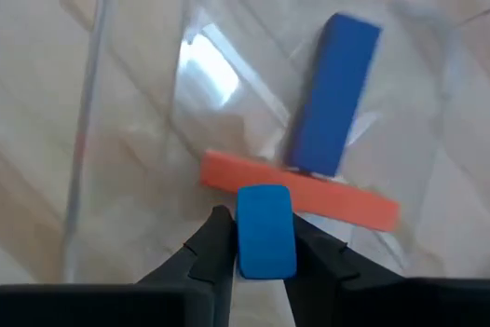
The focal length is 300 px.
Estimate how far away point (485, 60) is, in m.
0.166
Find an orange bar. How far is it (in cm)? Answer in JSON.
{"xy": [297, 190], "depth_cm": 13.3}
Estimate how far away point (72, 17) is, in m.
0.152
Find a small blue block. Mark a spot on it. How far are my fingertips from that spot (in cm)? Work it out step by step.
Where the fingertips would meet: pixel (256, 221), depth ≈ 10.9 cm
Small blue block: pixel (265, 231), depth ≈ 8.1 cm
Forward = object depth - fingertip depth = 8.1 - 10.9 = -2.8 cm
Right of the fingertips ≈ 0.0 cm
Down from the fingertips ≈ -0.2 cm
Straight-line distance = √(forward² + right² + down²) = √((-2.8)² + 0.0² + (-0.2)²) = 2.8 cm
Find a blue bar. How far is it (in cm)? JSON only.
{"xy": [334, 92], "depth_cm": 14.3}
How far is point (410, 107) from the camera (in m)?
0.166
